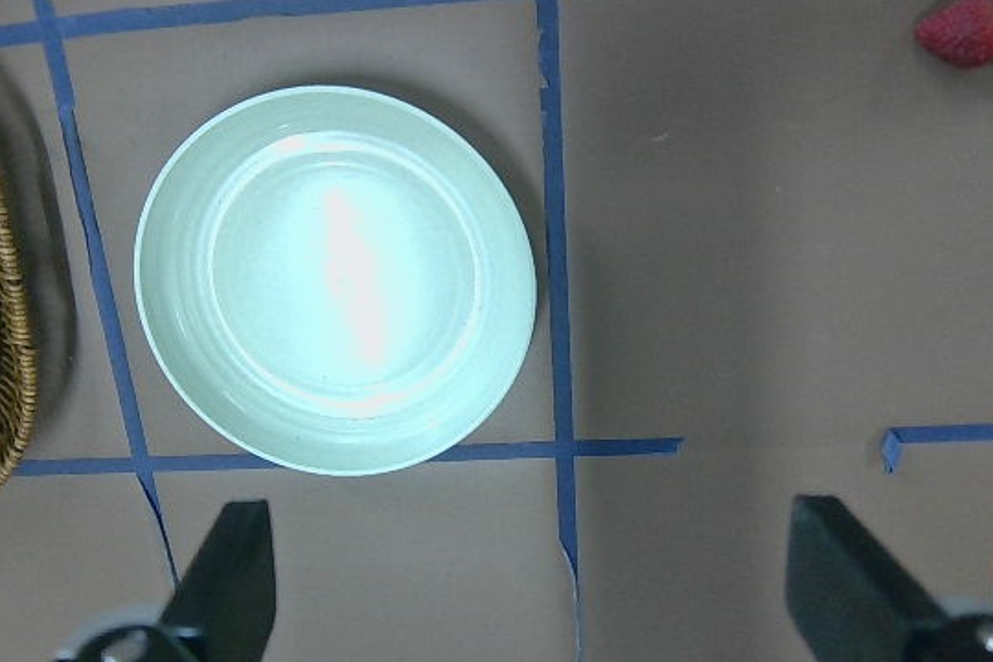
wrist camera vertical offset from the gripper's centerline to the strawberry at [970, 32]
Answer: 111 millimeters up
Tell me whether the plate at [335, 285] is left or right of the end effector.
Answer: left
need to line the fingers up with the strawberry at [970, 32], which way, left or right?
Answer: right
Robot, how far forward along the gripper's axis is the plate at [335, 285] from your fingertips?
Answer: approximately 278 millimeters
